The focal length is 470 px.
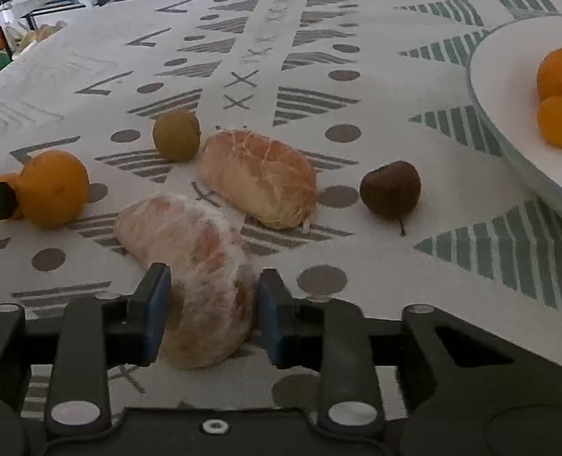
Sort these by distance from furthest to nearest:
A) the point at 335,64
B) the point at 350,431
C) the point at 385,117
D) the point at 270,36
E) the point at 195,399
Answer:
the point at 270,36 → the point at 335,64 → the point at 385,117 → the point at 195,399 → the point at 350,431

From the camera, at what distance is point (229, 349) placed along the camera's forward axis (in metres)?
0.138

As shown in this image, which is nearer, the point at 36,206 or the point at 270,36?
the point at 36,206

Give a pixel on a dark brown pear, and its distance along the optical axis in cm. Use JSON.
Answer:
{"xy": [390, 188], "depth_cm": 18.7}

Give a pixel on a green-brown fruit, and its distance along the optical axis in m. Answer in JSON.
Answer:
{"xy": [177, 136], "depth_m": 0.232}

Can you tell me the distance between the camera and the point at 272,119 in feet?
0.842

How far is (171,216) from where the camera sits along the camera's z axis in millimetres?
155

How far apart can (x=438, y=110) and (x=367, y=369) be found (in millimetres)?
199

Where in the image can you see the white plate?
[512,139]

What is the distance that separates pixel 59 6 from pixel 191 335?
6.133 ft

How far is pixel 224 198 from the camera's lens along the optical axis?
0.217 m

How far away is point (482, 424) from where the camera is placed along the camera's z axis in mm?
57

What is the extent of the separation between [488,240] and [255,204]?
10.0 centimetres

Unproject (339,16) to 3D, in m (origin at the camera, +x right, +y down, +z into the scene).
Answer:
(0.051, -0.167, 0.349)

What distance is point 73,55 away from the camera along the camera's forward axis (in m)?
0.378

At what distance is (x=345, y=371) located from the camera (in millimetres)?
74

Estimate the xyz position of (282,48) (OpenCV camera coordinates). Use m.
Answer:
(0.003, -0.124, 0.313)

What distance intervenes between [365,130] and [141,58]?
20.0cm

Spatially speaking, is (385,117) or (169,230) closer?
(169,230)

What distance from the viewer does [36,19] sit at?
1623 mm
